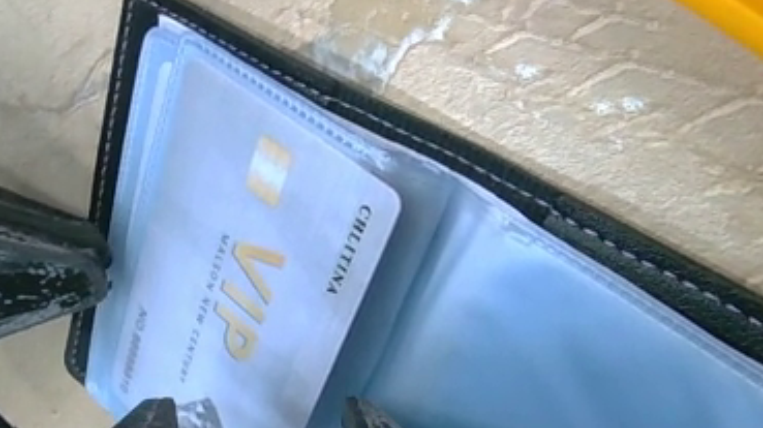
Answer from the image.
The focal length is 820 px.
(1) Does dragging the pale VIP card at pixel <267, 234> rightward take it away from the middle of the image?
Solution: no
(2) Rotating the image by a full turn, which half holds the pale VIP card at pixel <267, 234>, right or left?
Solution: left
